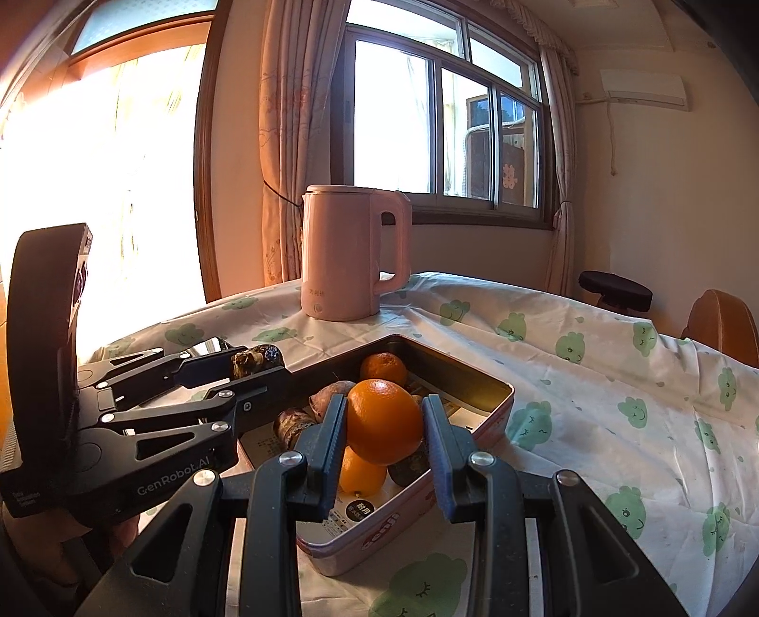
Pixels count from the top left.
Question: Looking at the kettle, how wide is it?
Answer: 17.1 cm

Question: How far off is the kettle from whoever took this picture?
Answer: 45.3 cm

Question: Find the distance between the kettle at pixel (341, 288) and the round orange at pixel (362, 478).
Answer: 32.9 cm

